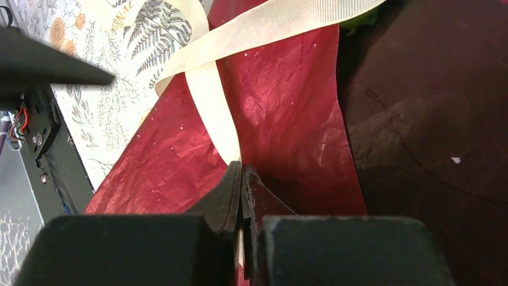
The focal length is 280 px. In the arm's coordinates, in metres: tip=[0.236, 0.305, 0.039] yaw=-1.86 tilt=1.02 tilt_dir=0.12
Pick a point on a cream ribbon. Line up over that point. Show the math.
Cream ribbon: pixel (323, 1)
Going straight down, the gripper lands at: (243, 168)
Error right in the image ≈ 0.049 m
Error up in the image ≈ 0.075 m
Image right, in the arm's axes = (cos(yaw), sin(yaw)) = (cos(-1.86), sin(-1.86)) = (-0.285, -0.958)
Image up, in the arm's axes = (-sin(yaw), cos(yaw)) = (0.958, -0.285)
Move = error right × image right + error up × image up = 0.049 × (-0.285, -0.958) + 0.075 × (0.958, -0.285) = (0.058, -0.068) m
New position = tip + move = (0.236, 0.305) + (0.058, -0.068) = (0.294, 0.237) m
Distance to move = √(0.058² + (-0.068)²) = 0.089 m
Lined up to begin with (within 0.02 m)? 0.089 ≥ 0.02, so no
